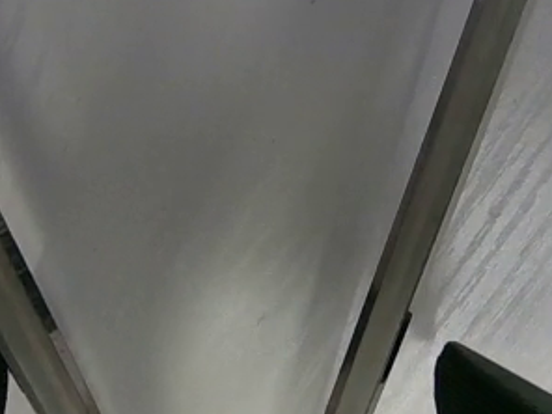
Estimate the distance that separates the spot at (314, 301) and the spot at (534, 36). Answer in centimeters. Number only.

6.4

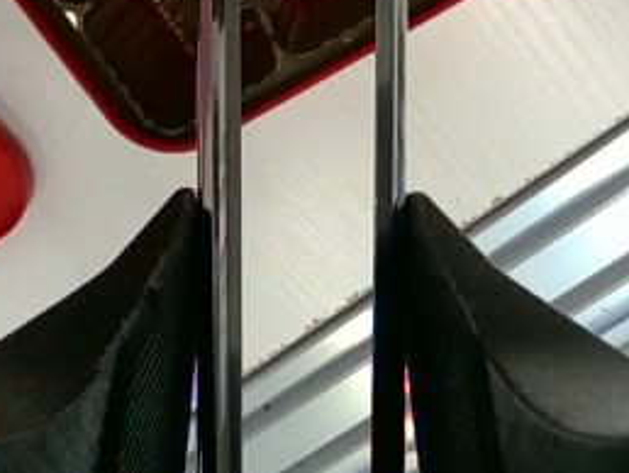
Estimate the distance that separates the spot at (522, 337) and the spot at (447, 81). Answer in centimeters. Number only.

22.2

